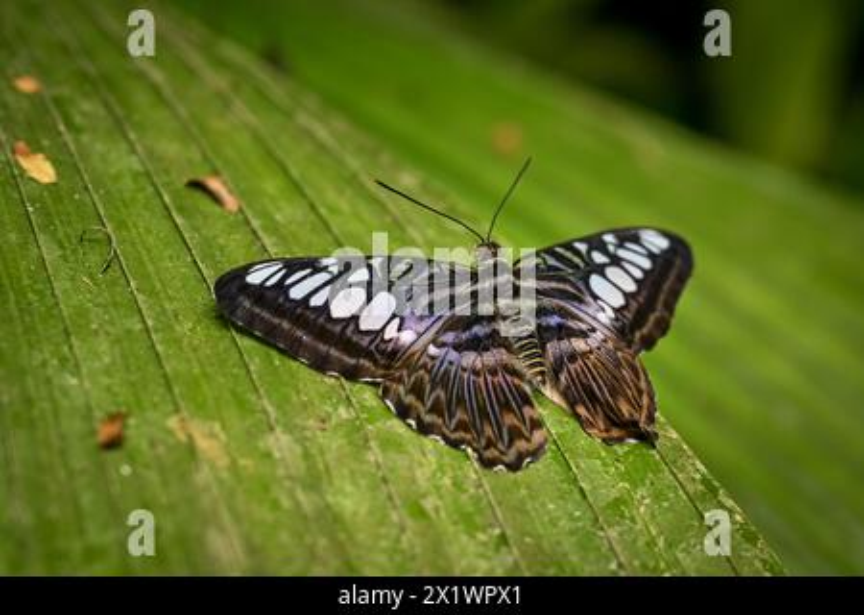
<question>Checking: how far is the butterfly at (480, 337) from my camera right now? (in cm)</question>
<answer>Its depth is about 22cm.</answer>
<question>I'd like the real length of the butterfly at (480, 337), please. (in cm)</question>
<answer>Maybe 7cm.</answer>
